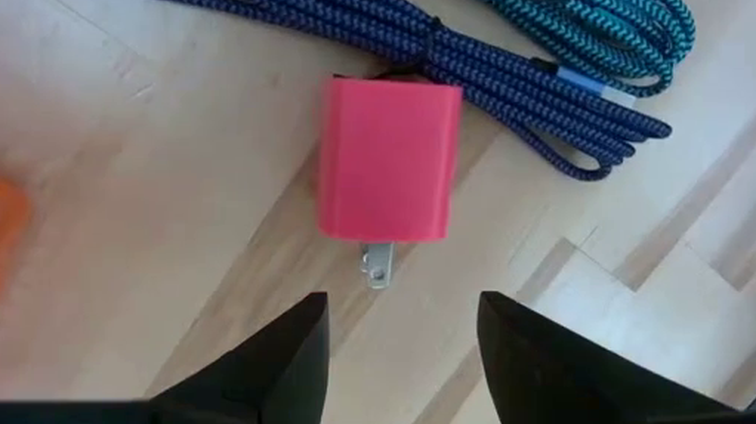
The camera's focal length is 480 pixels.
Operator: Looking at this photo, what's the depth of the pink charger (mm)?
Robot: 114
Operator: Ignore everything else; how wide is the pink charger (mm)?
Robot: 33
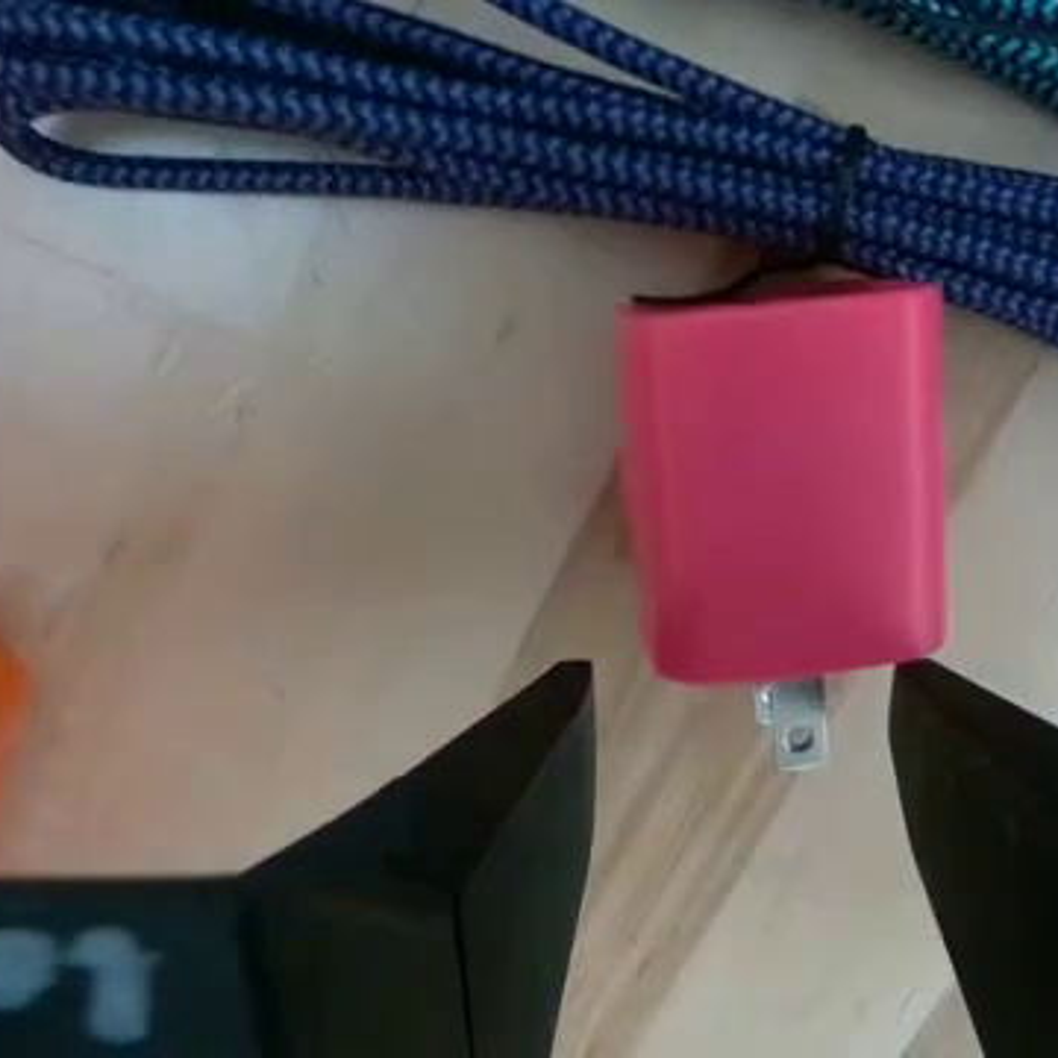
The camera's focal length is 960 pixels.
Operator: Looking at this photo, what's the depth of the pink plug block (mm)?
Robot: 93
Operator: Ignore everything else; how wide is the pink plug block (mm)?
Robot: 33
